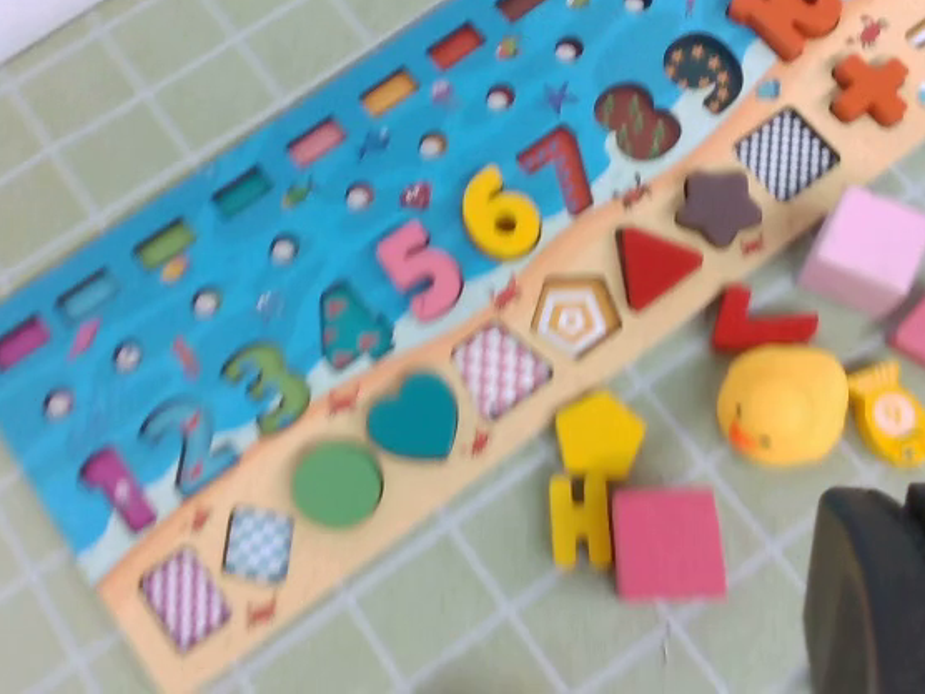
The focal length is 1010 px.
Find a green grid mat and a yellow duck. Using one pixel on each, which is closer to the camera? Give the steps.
Green grid mat: pixel (172, 64), depth ≈ 46.8 cm
Yellow duck: pixel (782, 405), depth ≈ 36.0 cm
Comparison: 36.0 < 46.8
Closer to the camera: yellow duck
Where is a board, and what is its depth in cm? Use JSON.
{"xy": [468, 210], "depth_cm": 42.3}
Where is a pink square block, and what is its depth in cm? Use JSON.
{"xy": [669, 541], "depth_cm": 35.6}
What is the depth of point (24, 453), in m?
0.407
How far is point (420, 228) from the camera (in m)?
0.422
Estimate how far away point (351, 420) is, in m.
0.405
